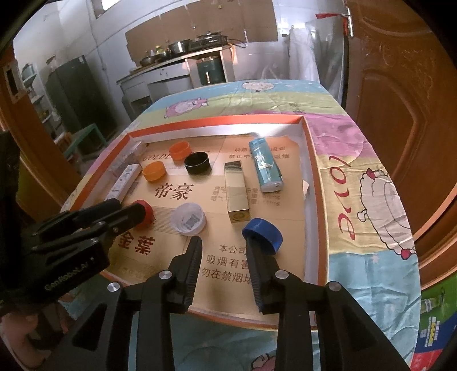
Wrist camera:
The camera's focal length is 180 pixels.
(1) A vertical line sweeps across the photo from right to left. Which does it reach last, the white cap located at (188, 218) or the blue cap located at (257, 228)?
Solution: the white cap
(2) Would pushing the blue cap located at (257, 228) to the left, as seen from the camera, move it toward the white cap located at (188, 218)?
Solution: yes
